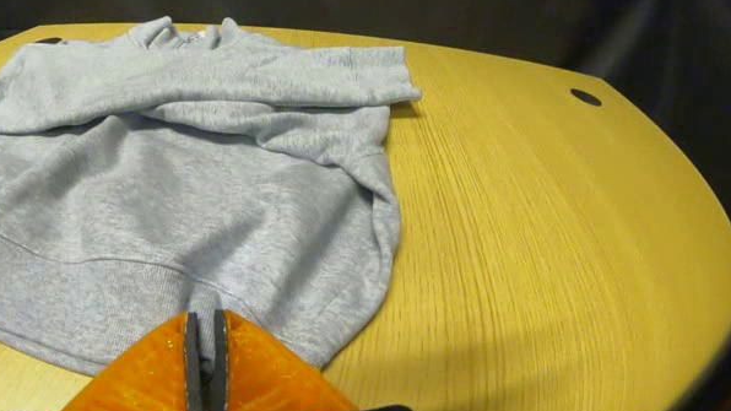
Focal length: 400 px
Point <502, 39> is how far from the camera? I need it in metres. ~0.621 m
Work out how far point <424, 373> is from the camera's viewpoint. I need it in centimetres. ~16.2 cm
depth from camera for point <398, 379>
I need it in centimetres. ~15.7 cm
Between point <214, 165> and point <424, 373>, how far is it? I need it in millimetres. ~191 mm
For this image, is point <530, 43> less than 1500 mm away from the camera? Yep
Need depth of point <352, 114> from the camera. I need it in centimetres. ~30.8 cm
